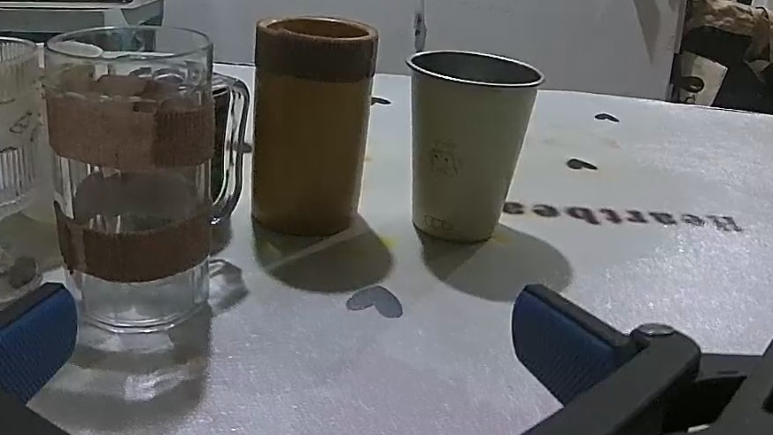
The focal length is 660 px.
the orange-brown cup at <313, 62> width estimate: 6.2 cm
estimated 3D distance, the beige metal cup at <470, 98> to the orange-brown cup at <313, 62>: 8.5 cm
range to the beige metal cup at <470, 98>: 33.9 cm
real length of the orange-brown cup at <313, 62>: 13.0 cm
